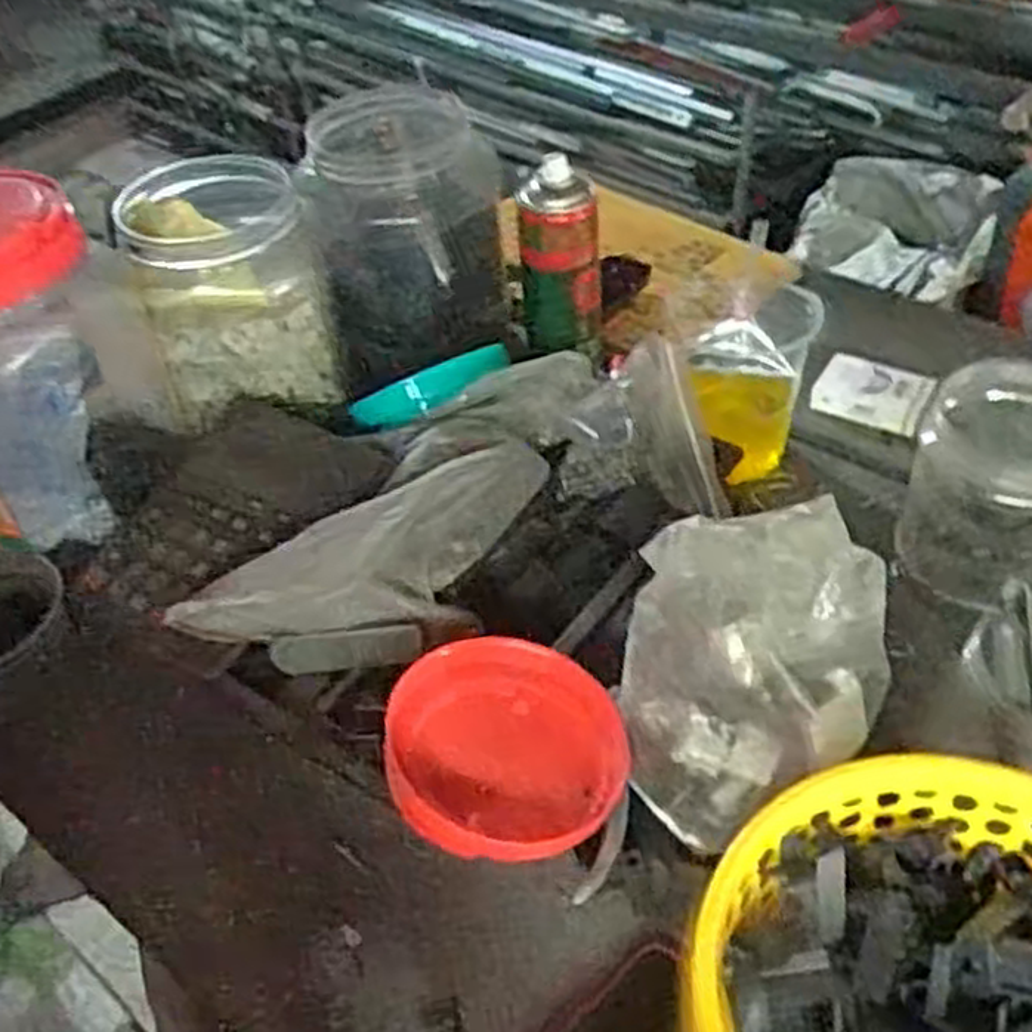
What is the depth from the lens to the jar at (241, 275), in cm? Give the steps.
Edge pixels: (193, 157), (269, 400)
Physical size across the line of sight ≈ 19.3 cm
Apparent size = √((269 - 193)² + (400 - 157)²) = 255 px
Focal length ≈ 1100 px
Distance = focal length × physical size / apparent size = 1100 × 19.3 / 255 = 83.3 cm
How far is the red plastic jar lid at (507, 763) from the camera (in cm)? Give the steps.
Edge pixels: (382, 749), (630, 749)
Physical size across the line of sight ≈ 14.6 cm
Apparent size = 630 - 382 = 248 px
Distance = focal length × physical size / apparent size = 1100 × 14.6 / 248 = 64.8 cm
